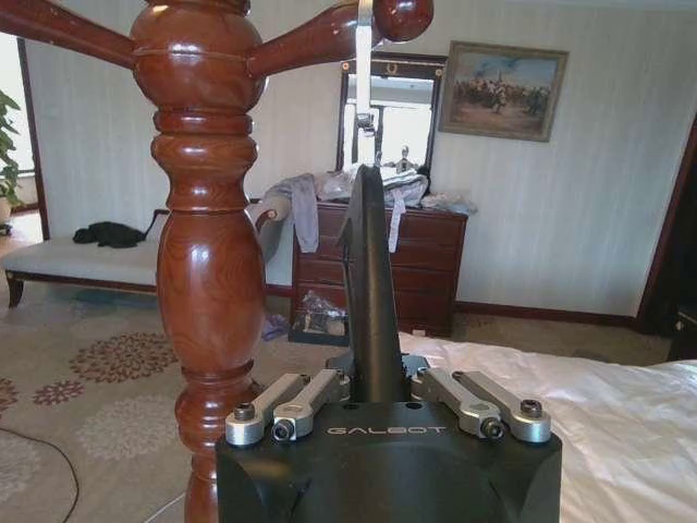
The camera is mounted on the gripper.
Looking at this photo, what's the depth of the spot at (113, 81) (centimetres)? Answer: roughly 322.0 centimetres
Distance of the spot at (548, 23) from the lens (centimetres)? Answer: roughly 293.0 centimetres
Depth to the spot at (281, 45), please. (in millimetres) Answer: roughly 277 millimetres
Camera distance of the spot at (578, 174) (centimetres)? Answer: roughly 320.2 centimetres
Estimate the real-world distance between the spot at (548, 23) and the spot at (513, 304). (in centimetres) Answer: roughly 206.7 centimetres
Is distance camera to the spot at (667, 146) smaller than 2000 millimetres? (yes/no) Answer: no
